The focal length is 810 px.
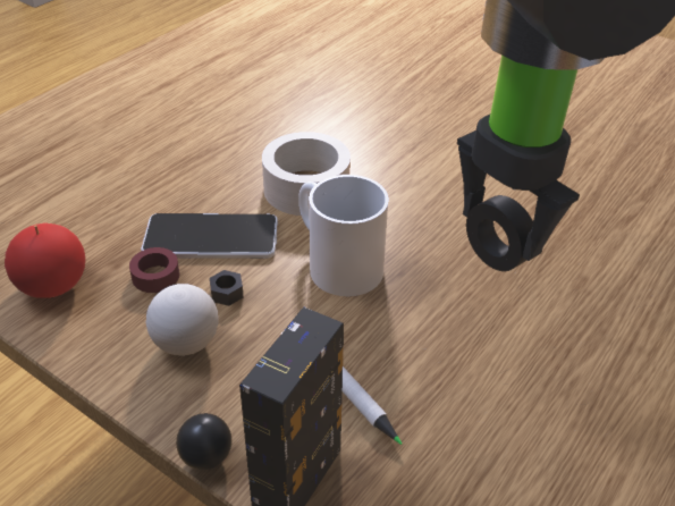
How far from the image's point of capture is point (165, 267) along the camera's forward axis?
869mm

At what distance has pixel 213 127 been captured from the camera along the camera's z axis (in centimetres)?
107.4

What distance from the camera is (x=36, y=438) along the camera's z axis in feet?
4.805

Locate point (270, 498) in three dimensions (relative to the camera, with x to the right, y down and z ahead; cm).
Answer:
(-5.1, 18.7, 62.6)

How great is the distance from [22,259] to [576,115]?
0.739 meters

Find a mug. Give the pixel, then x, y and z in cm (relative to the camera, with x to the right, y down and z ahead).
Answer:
(345, 244), at (0.8, -0.8, 79.3)

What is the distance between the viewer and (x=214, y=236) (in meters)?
0.895

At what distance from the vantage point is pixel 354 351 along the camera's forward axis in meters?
0.784

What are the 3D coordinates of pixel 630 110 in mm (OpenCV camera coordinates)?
(408, -198, 1121)

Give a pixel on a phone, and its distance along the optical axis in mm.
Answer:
(213, 235), 897 mm

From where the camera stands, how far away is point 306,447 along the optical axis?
0.614m

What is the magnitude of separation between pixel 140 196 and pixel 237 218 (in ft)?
0.427

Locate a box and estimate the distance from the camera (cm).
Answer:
(293, 415), 56.4 cm

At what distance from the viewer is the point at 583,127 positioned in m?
1.087

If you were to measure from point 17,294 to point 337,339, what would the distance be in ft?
1.338

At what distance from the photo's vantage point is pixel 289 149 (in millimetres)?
975
